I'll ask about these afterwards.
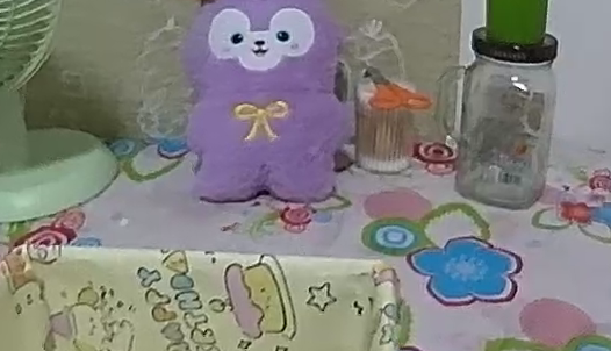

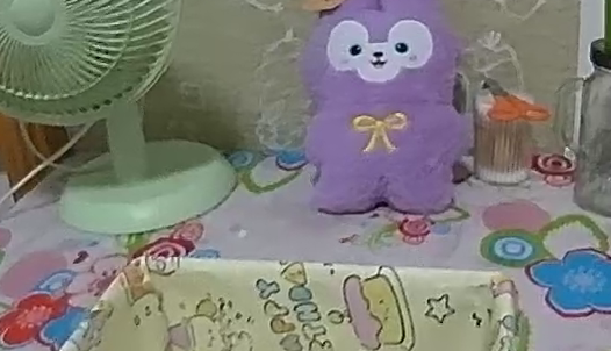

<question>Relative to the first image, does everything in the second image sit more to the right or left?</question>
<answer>Right.</answer>
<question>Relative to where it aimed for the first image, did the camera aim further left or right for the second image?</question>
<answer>Left.</answer>
